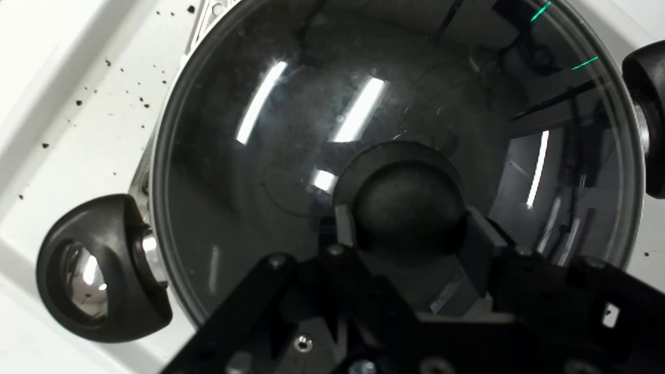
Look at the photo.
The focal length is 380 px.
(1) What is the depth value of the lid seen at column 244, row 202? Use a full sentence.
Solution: The lid seen at column 244, row 202 sits 0.215 metres from the camera.
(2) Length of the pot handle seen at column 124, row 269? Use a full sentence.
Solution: At its longest, the pot handle seen at column 124, row 269 measures roughly 0.078 metres.
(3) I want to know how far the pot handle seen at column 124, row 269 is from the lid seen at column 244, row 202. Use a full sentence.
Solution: The distance separating the pot handle seen at column 124, row 269 and the lid seen at column 244, row 202 is roughly 0.074 metres.
